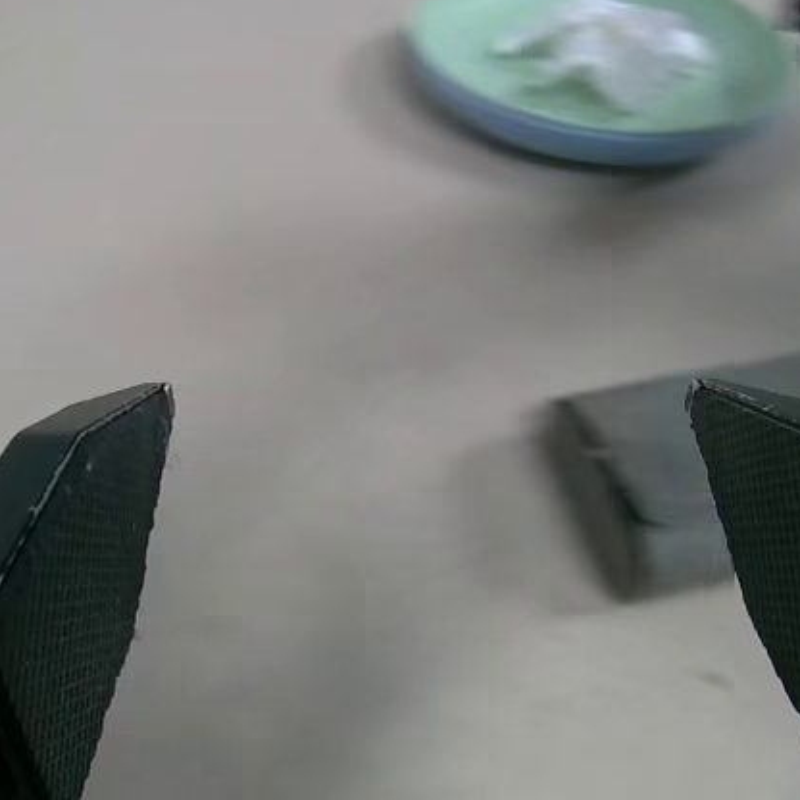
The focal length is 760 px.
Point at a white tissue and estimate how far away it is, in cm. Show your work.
Position in the image: (631, 50)
Edges: (526, 23), (690, 75)
Apparent span = sqrt((690 - 526)^2 + (75 - 23)^2) = 172 px
Actual span ≈ 8.7 cm
Depth = focal length * actual span / apparent span = 760 * 8.7 / 172 = 38.4 cm
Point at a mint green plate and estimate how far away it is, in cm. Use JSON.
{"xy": [739, 93], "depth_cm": 35.5}
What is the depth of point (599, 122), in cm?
34.4
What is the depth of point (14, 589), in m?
0.06
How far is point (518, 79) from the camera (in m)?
0.37
